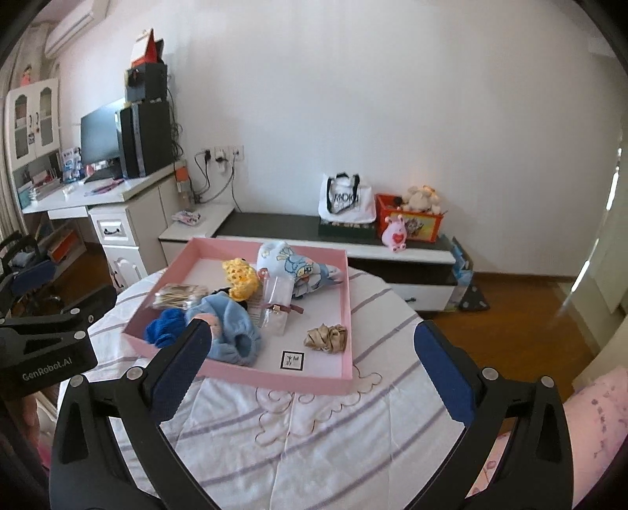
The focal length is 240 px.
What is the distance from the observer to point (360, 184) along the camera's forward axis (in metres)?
1.178

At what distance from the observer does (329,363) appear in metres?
0.279

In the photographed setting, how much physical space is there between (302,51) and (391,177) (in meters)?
0.831

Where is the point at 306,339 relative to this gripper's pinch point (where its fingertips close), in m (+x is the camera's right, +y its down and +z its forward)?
(-0.008, 0.070, 0.156)

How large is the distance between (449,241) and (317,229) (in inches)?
29.95

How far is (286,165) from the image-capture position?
123.6cm

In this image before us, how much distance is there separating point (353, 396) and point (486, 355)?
1.276 meters

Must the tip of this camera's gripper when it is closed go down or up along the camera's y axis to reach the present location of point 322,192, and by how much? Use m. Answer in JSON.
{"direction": "up", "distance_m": 0.348}

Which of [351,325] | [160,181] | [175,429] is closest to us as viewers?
[175,429]

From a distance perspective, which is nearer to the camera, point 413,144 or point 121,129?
point 121,129

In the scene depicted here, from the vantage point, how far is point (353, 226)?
3.886ft

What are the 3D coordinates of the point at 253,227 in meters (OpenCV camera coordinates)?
(-0.304, -0.132, 1.228)

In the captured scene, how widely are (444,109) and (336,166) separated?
704 mm

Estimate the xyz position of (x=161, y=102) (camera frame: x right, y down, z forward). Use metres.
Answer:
(-0.781, -0.778, 0.893)

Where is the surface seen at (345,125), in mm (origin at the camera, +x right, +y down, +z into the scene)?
(172, -647, 1103)

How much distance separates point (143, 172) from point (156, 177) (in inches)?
3.02

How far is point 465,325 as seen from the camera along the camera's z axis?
119.1cm

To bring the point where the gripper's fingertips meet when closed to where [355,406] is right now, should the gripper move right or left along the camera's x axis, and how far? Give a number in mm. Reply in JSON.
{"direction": "right", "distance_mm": 47}

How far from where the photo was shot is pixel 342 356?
288 millimetres

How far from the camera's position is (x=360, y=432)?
200 millimetres

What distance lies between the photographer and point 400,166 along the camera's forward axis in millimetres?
1198

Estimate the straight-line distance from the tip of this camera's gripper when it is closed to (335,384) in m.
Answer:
0.140

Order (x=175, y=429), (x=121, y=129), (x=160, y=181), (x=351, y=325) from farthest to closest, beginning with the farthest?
(x=160, y=181), (x=121, y=129), (x=351, y=325), (x=175, y=429)

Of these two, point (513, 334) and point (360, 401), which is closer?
point (360, 401)

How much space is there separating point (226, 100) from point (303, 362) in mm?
1288

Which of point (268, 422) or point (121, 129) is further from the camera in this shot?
point (121, 129)

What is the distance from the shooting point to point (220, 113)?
1.077 metres
